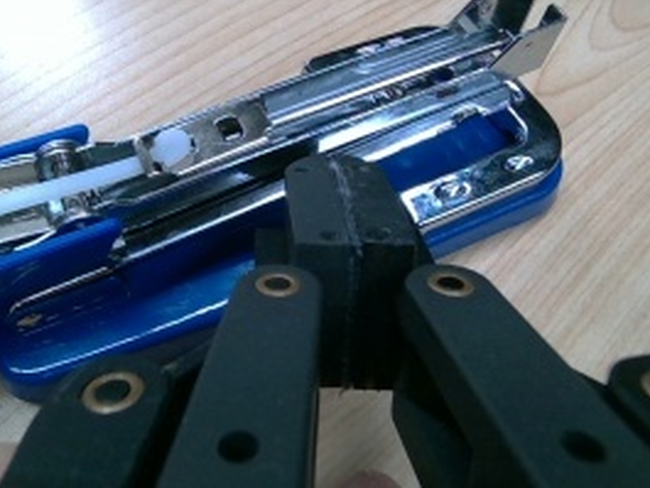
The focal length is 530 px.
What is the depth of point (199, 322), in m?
0.104
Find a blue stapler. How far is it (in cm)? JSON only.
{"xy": [77, 236], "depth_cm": 8.8}
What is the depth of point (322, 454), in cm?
10.0
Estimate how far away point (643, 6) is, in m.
0.177
